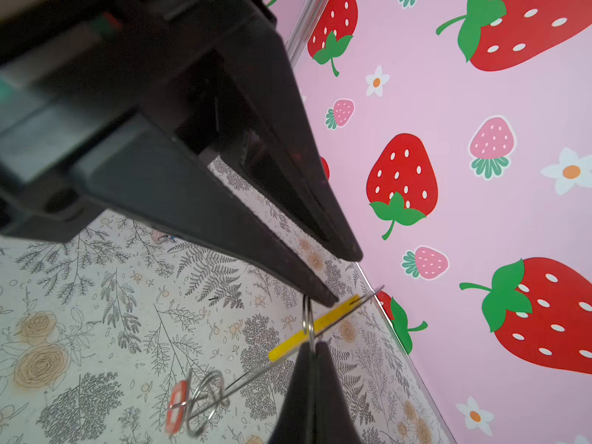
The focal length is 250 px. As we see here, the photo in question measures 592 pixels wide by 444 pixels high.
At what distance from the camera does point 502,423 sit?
436mm

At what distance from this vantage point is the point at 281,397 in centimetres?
37.3

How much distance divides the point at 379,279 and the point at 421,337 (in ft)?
0.477

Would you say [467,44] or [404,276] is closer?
[467,44]

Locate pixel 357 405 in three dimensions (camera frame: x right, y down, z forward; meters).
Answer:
(0.106, 0.291, 0.421)

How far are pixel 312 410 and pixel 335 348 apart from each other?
17.20 inches

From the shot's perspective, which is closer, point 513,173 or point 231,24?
point 231,24

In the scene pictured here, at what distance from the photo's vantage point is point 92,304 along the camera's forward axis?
0.329 metres

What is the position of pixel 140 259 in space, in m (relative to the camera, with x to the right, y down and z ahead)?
(-0.226, 0.051, 0.384)

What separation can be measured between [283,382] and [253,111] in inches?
16.06

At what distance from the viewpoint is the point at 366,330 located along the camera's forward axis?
517mm

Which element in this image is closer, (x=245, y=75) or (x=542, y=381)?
(x=245, y=75)

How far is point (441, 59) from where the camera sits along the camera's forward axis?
454mm

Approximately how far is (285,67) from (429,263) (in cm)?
53.7

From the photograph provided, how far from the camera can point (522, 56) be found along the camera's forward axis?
1.202 ft

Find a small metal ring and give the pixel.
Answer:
(308, 319)

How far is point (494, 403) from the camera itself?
1.450 ft

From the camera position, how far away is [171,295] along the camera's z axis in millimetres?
378
